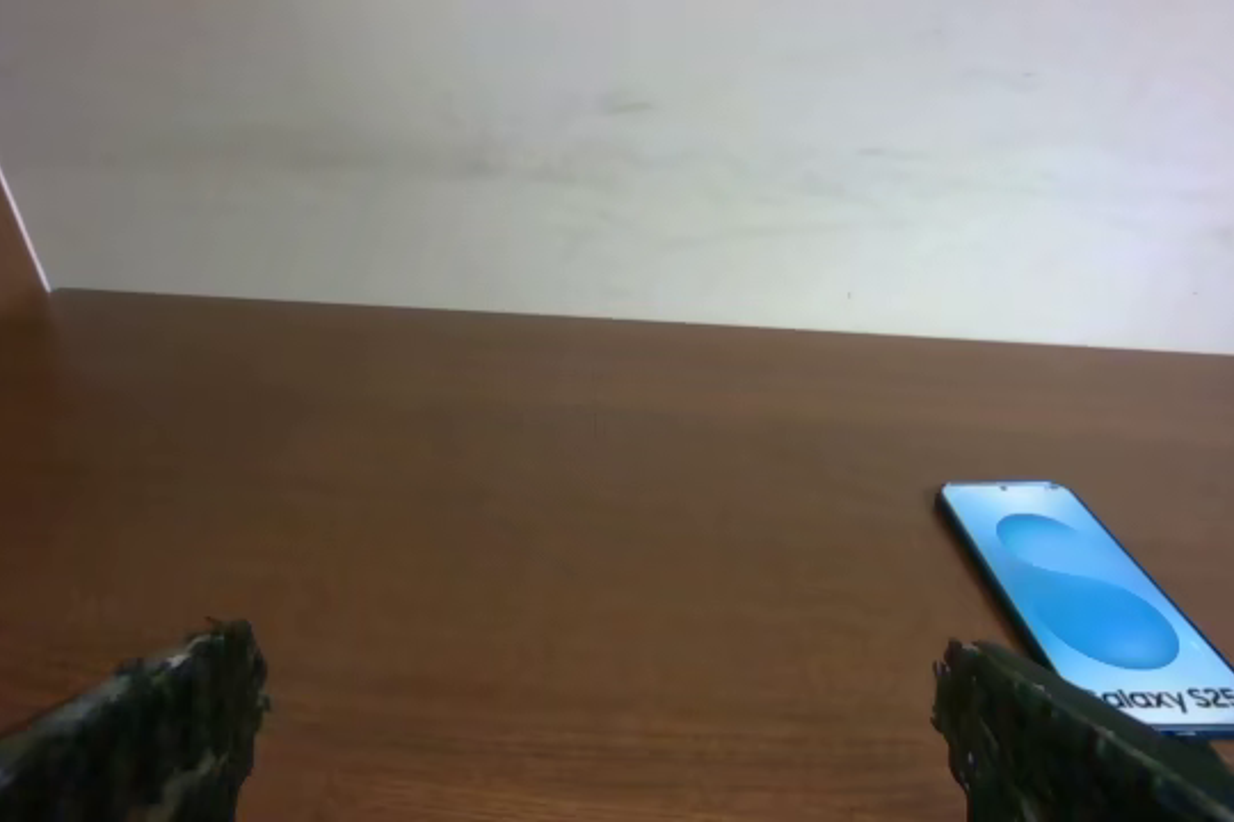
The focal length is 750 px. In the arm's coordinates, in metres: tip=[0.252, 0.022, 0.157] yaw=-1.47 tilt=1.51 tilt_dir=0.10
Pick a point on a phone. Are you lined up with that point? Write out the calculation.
Phone: at (1107, 631)
Where the gripper would land if lowered vertically: below the image
Error right in the image ≈ 0.220 m
Error up in the image ≈ 0.168 m
Image right, in the arm's axes = (cos(yaw), sin(yaw)) = (cos(-1.47), sin(-1.47)) = (0.101, -0.995)
Image up, in the arm's axes = (-sin(yaw), cos(yaw)) = (0.995, 0.101)
Move = error right * image right + error up * image up = 0.220 * (0.101, -0.995) + 0.168 * (0.995, 0.101) = (0.189, -0.202) m
Goal = tip + move = (0.252, 0.022) + (0.189, -0.202) = (0.441, -0.180) m
Length of the move = sqrt(0.189^2 + (-0.202)^2) = 0.277 m
Lined up (within 0.02 m)? 0.277 >= 0.02, so no
